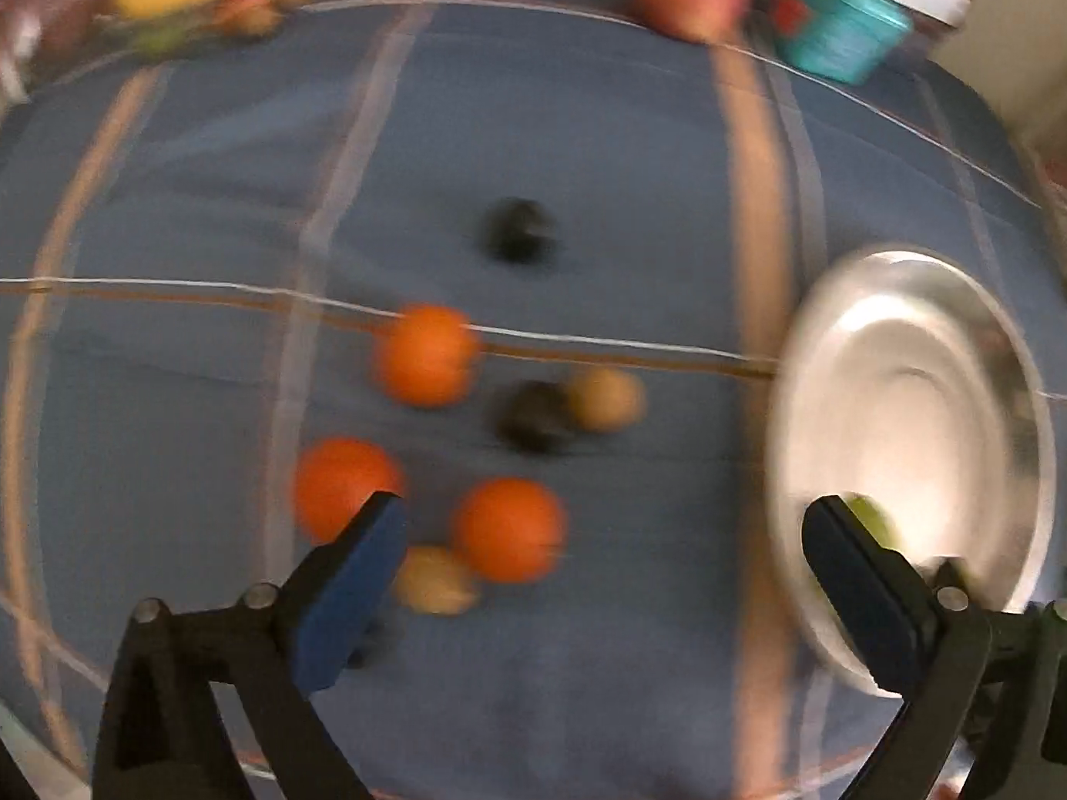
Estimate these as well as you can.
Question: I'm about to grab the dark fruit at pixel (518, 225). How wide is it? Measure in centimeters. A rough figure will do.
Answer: 3

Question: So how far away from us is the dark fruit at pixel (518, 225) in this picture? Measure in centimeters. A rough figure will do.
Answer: 17

